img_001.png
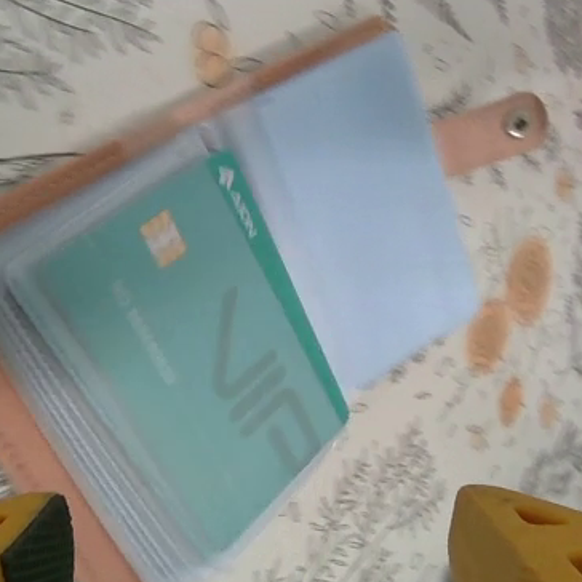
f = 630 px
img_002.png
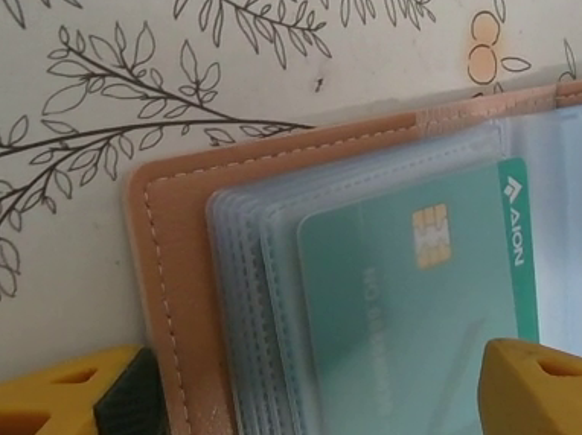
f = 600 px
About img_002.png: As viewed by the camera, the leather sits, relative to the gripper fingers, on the left.
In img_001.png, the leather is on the right.
